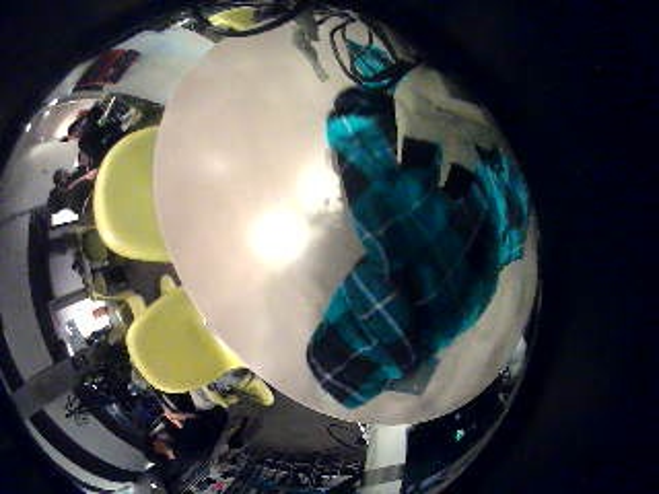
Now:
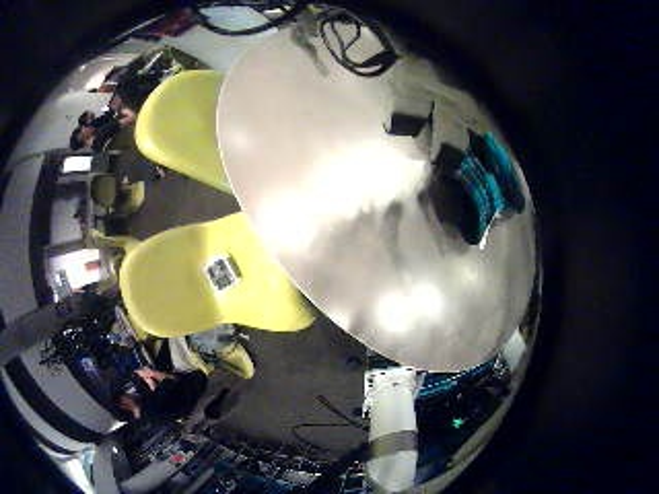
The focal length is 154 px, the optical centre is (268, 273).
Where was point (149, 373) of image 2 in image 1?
[173, 416]
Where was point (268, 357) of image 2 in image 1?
hidden
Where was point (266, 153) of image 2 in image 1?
[214, 271]
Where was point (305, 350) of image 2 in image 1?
hidden
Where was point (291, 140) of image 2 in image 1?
[233, 257]
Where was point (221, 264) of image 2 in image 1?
hidden
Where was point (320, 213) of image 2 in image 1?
[277, 338]
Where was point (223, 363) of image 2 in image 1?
[241, 393]
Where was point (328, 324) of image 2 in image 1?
hidden
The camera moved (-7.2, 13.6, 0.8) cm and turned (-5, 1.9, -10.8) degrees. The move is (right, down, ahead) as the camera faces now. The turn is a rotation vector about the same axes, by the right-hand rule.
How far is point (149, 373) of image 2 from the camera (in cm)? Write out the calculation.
In image 1: (173, 416)
Lens distortion: too large to triangulate
Depth ≈ 89.1 cm
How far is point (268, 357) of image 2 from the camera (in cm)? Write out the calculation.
In image 1: hidden, so can't triangulate
Depth ≈ 130.0 cm
